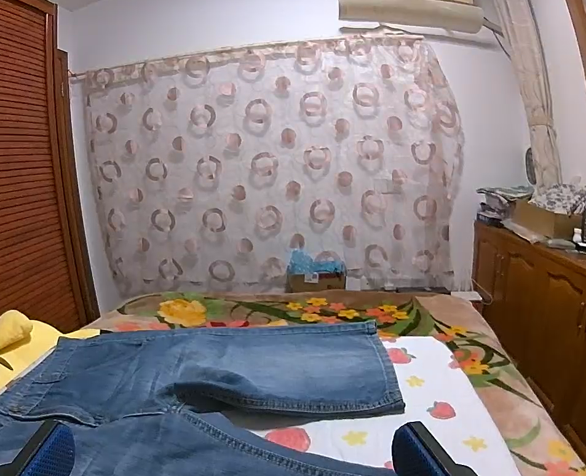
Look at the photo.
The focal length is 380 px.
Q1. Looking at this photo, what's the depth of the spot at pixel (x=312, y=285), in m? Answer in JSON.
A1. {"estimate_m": 1.97}

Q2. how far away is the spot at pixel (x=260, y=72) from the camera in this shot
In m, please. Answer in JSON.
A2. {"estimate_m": 2.07}

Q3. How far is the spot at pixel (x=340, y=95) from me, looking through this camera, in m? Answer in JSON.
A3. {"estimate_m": 2.07}

